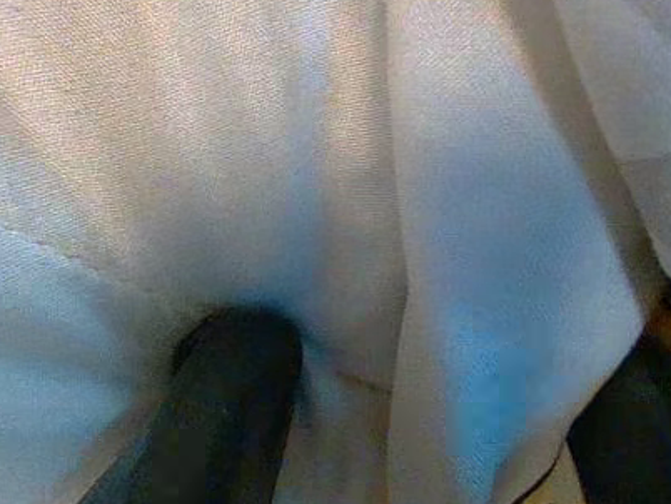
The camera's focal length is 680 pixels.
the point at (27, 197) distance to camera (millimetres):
78
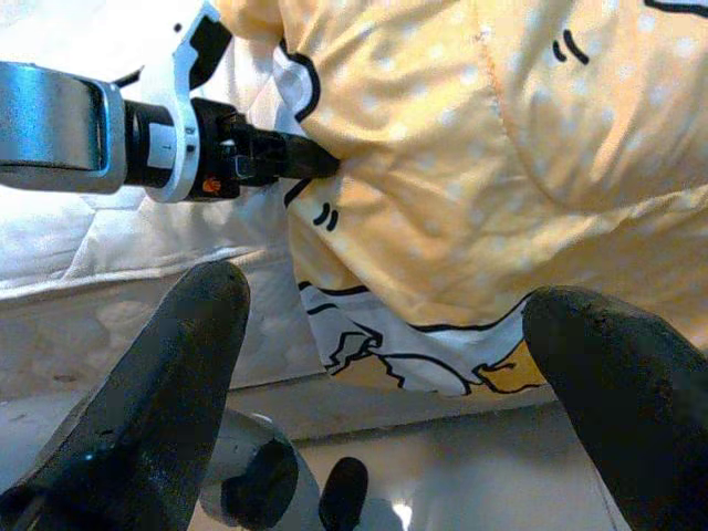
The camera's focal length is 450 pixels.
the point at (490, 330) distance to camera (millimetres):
333
